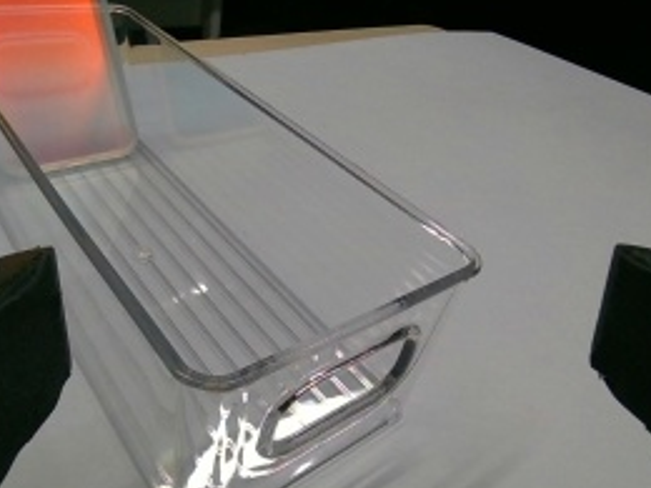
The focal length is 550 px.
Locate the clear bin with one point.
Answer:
(266, 304)

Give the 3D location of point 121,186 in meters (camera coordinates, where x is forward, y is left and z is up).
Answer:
(0.287, 0.110, 0.031)

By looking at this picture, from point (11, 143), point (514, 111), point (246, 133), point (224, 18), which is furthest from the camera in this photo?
point (224, 18)

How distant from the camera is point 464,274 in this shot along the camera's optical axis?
0.514 feet

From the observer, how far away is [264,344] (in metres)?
0.217

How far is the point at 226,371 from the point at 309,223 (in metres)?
0.075

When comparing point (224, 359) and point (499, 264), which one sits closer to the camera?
point (224, 359)

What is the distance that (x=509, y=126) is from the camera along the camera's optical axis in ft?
1.540

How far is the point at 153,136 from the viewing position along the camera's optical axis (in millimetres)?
332

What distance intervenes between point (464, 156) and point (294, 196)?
0.669 ft

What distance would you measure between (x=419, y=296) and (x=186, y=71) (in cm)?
18.1

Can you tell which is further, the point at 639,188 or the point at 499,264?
the point at 639,188

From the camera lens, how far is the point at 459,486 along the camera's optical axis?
185 mm

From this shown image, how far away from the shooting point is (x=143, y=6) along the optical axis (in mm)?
1667

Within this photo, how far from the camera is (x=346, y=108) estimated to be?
0.435 meters

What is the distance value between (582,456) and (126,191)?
0.242 meters

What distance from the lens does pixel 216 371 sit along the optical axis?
20.1 centimetres

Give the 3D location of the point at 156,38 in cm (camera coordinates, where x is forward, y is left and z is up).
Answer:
(28.1, 8.8, 10.6)
